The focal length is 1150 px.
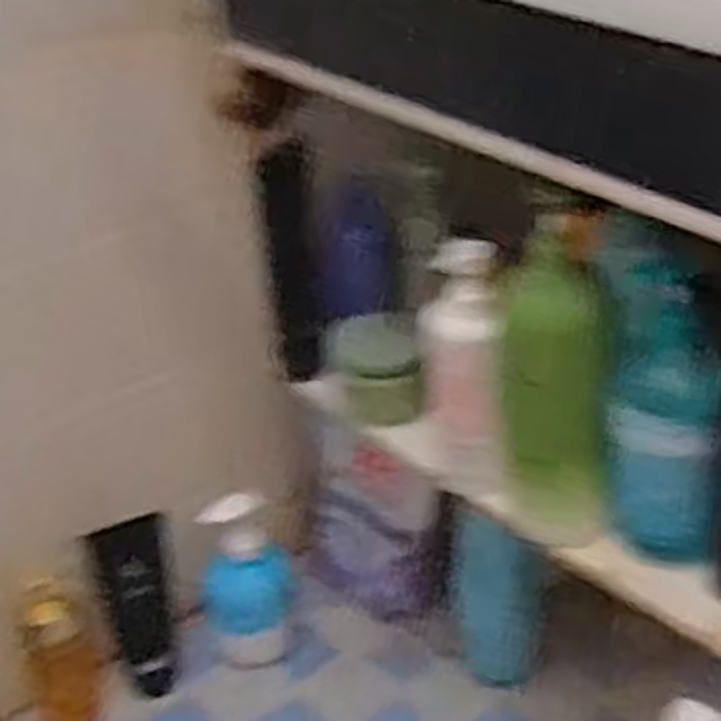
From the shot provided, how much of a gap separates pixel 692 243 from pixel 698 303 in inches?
1.59

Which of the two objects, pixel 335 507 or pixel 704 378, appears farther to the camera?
pixel 335 507

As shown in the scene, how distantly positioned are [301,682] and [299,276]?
431 millimetres

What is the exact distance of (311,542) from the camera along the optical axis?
1246 mm

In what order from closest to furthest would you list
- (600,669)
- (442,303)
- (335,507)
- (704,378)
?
1. (704,378)
2. (442,303)
3. (600,669)
4. (335,507)

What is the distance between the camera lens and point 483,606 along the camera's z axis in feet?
3.712

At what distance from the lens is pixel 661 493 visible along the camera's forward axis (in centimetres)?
78.9

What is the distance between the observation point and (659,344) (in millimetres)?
751

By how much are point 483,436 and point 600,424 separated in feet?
0.378

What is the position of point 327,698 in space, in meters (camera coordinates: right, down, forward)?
(-0.033, 0.349, 1.177)

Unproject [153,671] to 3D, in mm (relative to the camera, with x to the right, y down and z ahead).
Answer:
(-210, 320, 1193)

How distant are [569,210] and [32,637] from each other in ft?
2.278

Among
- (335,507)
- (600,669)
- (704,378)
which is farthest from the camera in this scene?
(335,507)

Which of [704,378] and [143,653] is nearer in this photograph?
[704,378]

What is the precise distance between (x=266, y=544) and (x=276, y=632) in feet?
0.313

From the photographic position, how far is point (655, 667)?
1113 millimetres

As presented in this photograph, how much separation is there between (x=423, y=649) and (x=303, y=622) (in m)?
0.129

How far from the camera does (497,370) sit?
84.1 centimetres

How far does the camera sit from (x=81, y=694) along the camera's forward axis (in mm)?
1174

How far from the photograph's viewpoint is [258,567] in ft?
3.903

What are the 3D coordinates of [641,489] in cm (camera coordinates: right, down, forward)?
(19.9, 9.2, 79.7)

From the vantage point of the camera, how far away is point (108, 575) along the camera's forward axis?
3.800ft

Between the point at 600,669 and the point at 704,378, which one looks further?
the point at 600,669
